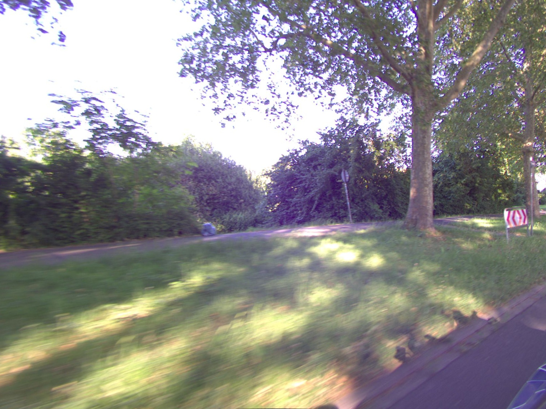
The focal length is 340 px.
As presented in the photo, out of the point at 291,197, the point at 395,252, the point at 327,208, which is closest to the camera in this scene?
the point at 395,252

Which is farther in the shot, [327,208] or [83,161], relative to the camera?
[327,208]

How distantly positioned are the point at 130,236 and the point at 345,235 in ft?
21.0

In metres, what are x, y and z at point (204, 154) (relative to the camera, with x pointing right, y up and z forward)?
(-4.97, 3.53, 24.66)

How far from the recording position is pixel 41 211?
372 inches

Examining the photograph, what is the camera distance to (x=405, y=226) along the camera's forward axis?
11.8m

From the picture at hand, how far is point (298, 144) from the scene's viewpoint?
1005 inches

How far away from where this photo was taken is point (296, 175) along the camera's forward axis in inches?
875

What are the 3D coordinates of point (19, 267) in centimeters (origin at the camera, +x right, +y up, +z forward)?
(-420, -100, 569)

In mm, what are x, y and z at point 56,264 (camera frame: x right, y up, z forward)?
(-3813, -1020, 6042)

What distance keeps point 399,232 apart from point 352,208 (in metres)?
8.78

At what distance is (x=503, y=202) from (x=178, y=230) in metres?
38.0

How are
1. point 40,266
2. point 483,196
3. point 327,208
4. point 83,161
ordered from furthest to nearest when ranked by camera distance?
1. point 483,196
2. point 327,208
3. point 83,161
4. point 40,266

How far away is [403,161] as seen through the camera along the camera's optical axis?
22.0 meters

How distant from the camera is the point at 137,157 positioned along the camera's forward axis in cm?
1262

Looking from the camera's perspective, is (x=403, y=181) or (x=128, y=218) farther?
(x=403, y=181)

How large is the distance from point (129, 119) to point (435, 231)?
1069 centimetres

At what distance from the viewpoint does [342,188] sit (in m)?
20.5

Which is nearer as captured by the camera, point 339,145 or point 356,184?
point 356,184

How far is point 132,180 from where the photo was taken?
11.8 m

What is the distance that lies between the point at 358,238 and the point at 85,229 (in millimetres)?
7755

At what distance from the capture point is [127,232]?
33.0 feet

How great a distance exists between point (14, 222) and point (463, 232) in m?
13.8
